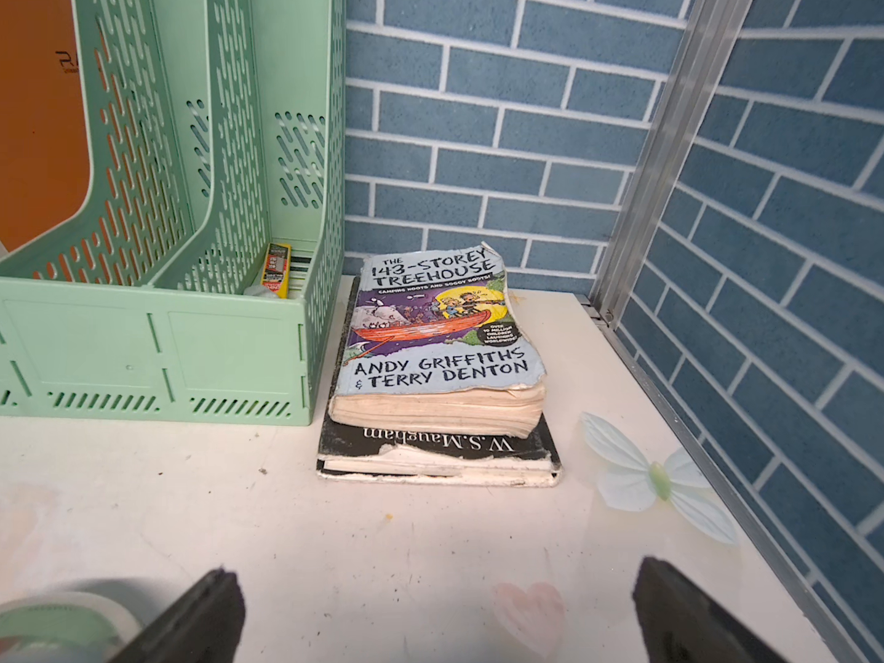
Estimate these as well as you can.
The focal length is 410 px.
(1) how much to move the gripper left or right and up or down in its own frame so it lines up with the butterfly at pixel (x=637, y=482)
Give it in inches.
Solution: Right: 5.5 inches / down: 4.6 inches
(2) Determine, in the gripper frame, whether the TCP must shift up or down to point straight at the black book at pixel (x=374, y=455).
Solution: Down
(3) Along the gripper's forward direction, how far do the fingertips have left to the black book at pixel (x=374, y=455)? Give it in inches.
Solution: Around 5.2 inches
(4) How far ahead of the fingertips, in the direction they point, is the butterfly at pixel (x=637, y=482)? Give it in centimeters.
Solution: Around 15.2 centimeters
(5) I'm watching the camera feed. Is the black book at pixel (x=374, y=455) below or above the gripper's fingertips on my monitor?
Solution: Above
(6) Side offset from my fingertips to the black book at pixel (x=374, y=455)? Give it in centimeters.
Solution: Left: 3.3 centimeters
